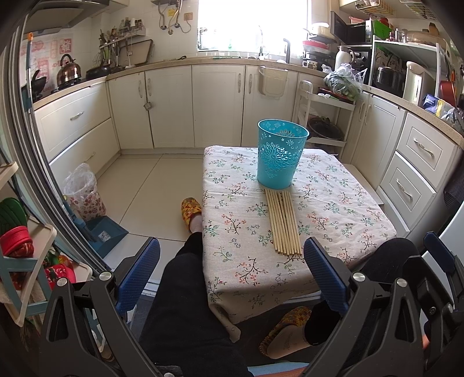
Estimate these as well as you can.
Does the bag near [84, 199] come after or before the image centre in a left-to-right scan?
Answer:
before
After the wrist spins the camera 360 degrees about its viewing axis, where does the bag near [84, 199] appear, right or left?
Answer:
left
